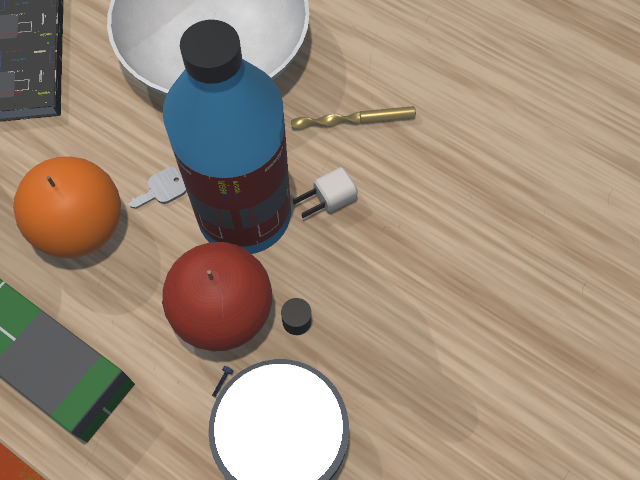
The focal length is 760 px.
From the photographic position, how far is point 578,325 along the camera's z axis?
0.516 metres

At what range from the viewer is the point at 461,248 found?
539mm

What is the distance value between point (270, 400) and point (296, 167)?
0.186 m

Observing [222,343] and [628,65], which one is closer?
[222,343]

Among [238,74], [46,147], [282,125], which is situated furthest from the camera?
[46,147]

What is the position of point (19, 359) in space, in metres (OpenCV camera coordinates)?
(-0.186, 0.074, 0.468)

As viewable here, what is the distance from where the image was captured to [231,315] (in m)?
0.459

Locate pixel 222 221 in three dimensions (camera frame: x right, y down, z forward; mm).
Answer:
(-63, -12, 488)

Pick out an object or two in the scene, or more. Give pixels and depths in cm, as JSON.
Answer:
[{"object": "cap", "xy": [296, 316], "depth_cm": 49.8}, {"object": "charger", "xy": [330, 191], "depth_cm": 53.5}]

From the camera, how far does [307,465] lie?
0.444 m

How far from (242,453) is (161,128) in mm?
261

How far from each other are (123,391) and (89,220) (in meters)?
0.113

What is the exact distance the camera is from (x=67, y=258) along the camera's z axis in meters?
0.514

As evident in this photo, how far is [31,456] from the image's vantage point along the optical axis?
48.0 cm

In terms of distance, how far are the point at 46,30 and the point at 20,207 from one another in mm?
184

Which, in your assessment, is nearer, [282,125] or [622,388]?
[282,125]

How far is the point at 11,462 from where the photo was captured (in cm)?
116.7

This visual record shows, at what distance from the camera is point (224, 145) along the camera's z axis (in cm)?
41.0
